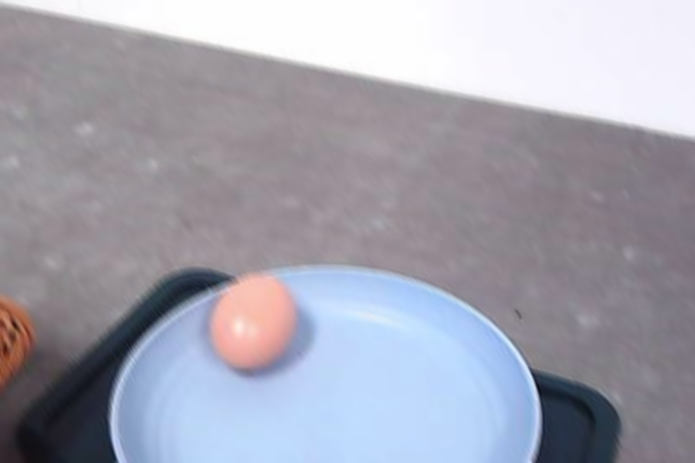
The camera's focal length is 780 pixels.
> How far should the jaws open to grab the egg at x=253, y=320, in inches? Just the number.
2.0
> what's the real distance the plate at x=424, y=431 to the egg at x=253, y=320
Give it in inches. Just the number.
4.0
